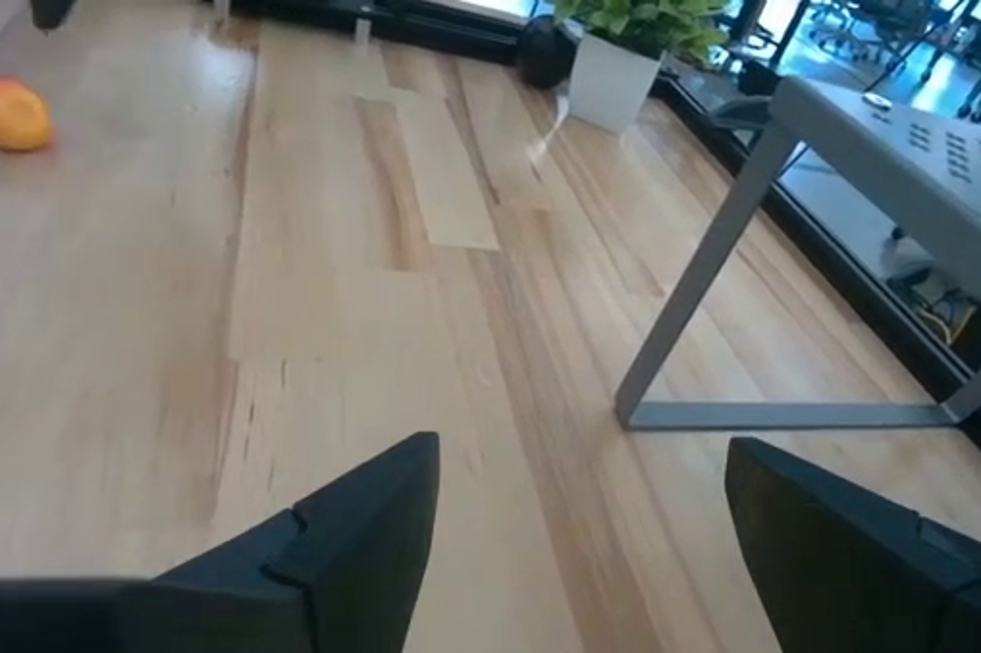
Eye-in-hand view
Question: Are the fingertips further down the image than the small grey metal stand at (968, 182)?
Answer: yes

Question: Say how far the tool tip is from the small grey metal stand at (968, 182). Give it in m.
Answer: 0.118 metres

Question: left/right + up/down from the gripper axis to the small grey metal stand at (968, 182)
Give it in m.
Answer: 0.093 metres to the right, 0.041 metres up

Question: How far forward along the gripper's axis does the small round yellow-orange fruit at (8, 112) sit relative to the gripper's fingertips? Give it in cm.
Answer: 20.6 centimetres

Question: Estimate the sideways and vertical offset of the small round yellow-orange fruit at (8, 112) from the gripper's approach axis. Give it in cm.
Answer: 25.0 centimetres to the left, 5.7 centimetres up

